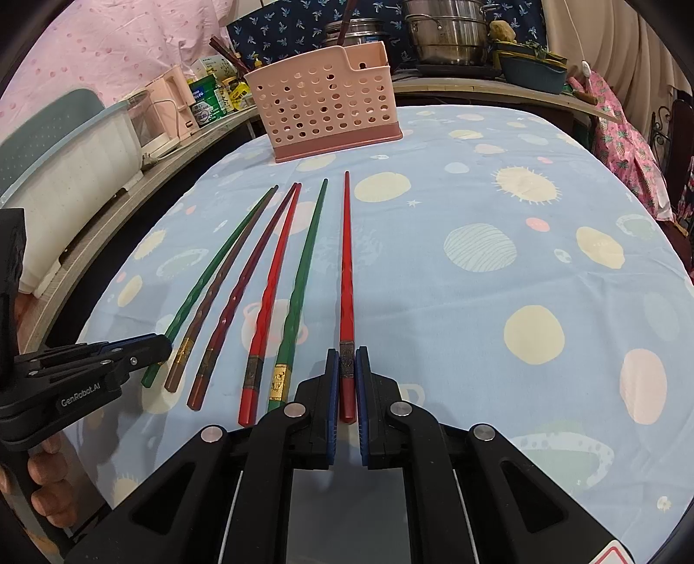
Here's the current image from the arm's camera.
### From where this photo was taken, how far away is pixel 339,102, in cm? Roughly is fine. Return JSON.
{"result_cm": 28}

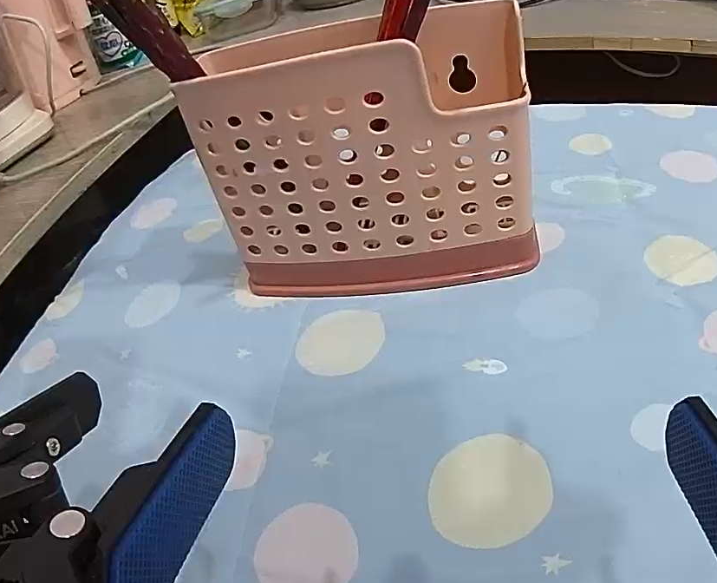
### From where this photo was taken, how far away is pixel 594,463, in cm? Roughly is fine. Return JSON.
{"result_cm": 21}

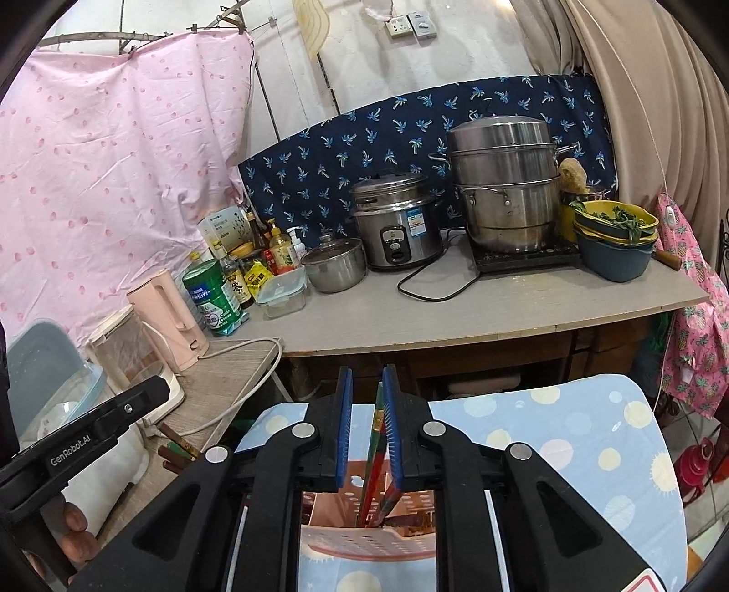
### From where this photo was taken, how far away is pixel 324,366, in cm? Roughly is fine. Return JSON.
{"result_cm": 77}

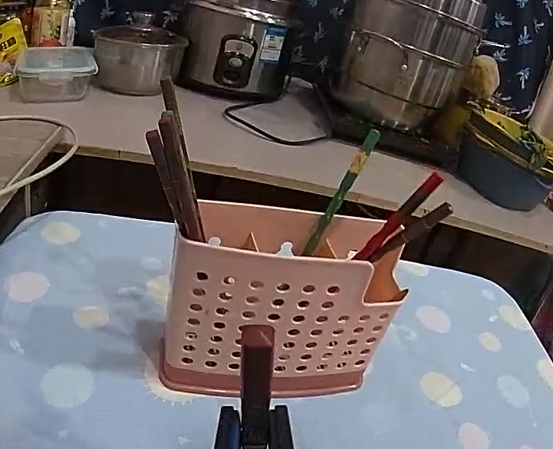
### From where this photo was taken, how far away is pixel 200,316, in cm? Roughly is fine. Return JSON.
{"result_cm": 33}

